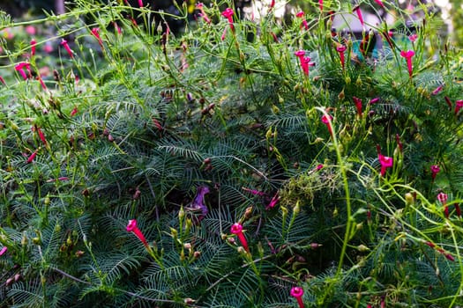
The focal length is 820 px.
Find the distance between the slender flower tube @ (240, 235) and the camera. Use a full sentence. From where the picture was taken, the slender flower tube @ (240, 235) is about 31.4 in away.
